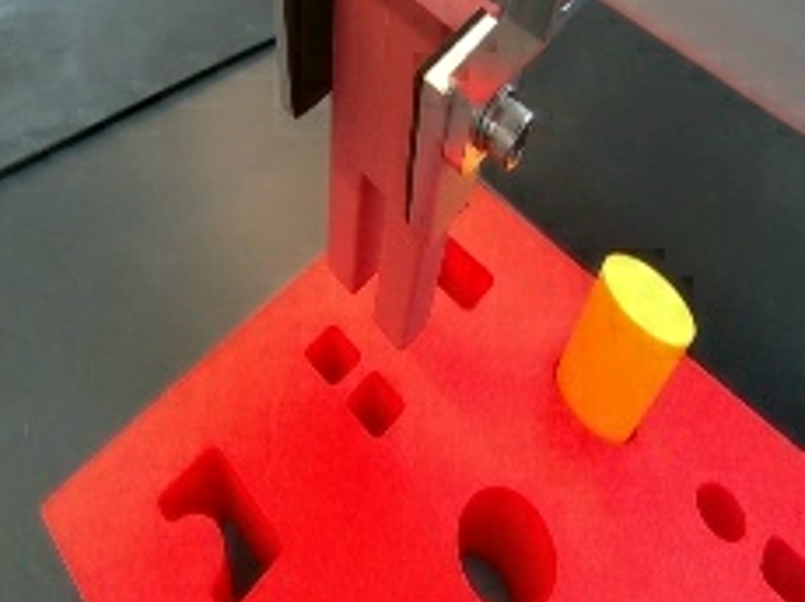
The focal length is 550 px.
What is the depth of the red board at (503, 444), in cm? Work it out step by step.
Real size ~ 27.5 cm
Edge pixels: (110, 444), (792, 444)
Apparent size = 792 - 110 = 682 px
Depth = focal length * real size / apparent size = 550 * 27.5 / 682 = 22.2 cm
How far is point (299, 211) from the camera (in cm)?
34.7
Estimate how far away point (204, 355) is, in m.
0.286
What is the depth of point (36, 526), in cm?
23.4
